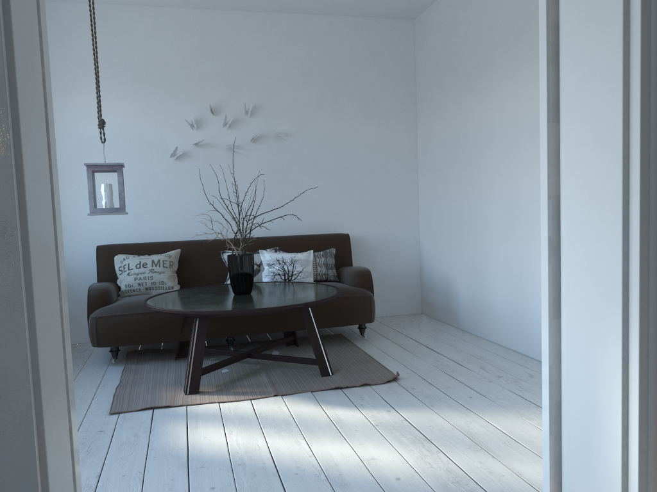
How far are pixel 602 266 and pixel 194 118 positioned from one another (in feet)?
13.6

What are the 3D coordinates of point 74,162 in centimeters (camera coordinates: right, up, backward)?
(-210, 78, -470)

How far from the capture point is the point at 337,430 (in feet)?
8.84

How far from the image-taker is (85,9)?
465cm

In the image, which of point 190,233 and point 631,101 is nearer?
point 631,101

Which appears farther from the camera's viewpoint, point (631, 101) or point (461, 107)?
point (461, 107)

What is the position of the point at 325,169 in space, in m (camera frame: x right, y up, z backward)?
(-0.03, 0.80, -5.25)

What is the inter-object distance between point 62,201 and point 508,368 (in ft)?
12.2

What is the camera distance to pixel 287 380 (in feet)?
11.6

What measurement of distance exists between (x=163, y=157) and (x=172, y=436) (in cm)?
285

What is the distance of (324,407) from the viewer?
302 centimetres

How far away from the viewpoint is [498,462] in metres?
2.29

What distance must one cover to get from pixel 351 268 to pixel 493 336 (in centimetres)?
125

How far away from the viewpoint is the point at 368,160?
17.5 ft

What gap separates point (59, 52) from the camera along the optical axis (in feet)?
15.2

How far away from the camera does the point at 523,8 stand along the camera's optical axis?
371cm

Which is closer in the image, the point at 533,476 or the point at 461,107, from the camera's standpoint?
the point at 533,476

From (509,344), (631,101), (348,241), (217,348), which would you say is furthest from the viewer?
(348,241)

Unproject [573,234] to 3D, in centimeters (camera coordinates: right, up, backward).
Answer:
(66, 6, -152)

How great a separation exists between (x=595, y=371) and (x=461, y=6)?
3.79 meters

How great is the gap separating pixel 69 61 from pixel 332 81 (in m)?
2.22

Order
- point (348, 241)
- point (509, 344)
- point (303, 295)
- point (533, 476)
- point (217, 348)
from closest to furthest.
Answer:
point (533, 476) → point (303, 295) → point (509, 344) → point (217, 348) → point (348, 241)

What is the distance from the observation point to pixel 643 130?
131 cm
